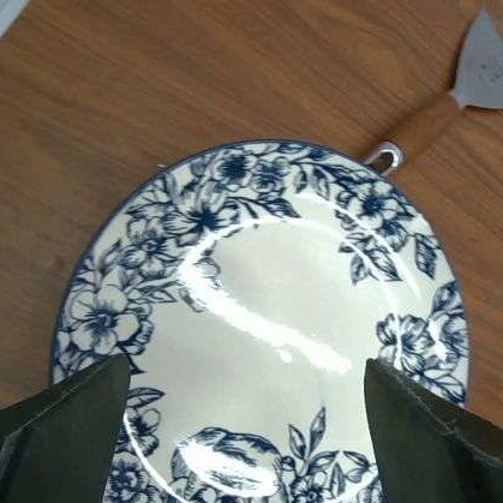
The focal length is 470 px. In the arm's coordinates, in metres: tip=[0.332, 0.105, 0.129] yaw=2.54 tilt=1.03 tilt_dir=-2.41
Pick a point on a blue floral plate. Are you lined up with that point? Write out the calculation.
Blue floral plate: pixel (267, 264)
Where the gripper would land if it went straight down: (190, 366)
Offset right in the picture ≈ 0.037 m
Offset up in the picture ≈ 0.051 m
Picture right, in the arm's axes = (cos(yaw), sin(yaw)) = (cos(2.54), sin(2.54)) = (-0.824, 0.566)
Picture up, in the arm's axes = (-sin(yaw), cos(yaw)) = (-0.566, -0.824)
Move = offset right × picture right + offset up × picture up = 0.037 × (-0.824, 0.566) + 0.051 × (-0.566, -0.824) = (-0.059, -0.021) m
Goal = tip + move = (0.332, 0.105) + (-0.059, -0.021) = (0.273, 0.084) m
Length of the move = √((-0.059)² + (-0.021)²) = 0.063 m
Lined up (within 0.02 m)? 0.063 ≥ 0.02, so no
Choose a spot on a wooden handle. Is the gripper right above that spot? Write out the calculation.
Wooden handle: pixel (426, 123)
Where the gripper would land if it went straight down: (190, 366)
Offset right in the picture ≈ 0.162 m
Offset up in the picture ≈ 0.163 m
Picture right, in the arm's axes = (cos(yaw), sin(yaw)) = (cos(2.54), sin(2.54)) = (-0.824, 0.566)
Picture up, in the arm's axes = (-sin(yaw), cos(yaw)) = (-0.566, -0.824)
Move = offset right × picture right + offset up × picture up = 0.162 × (-0.824, 0.566) + 0.163 × (-0.566, -0.824) = (-0.226, -0.043) m
Goal = tip + move = (0.332, 0.105) + (-0.226, -0.043) = (0.106, 0.062) m
Length of the move = √((-0.226)² + (-0.043)²) = 0.230 m
Lined up (within 0.02 m)? 0.230 ≥ 0.02, so no
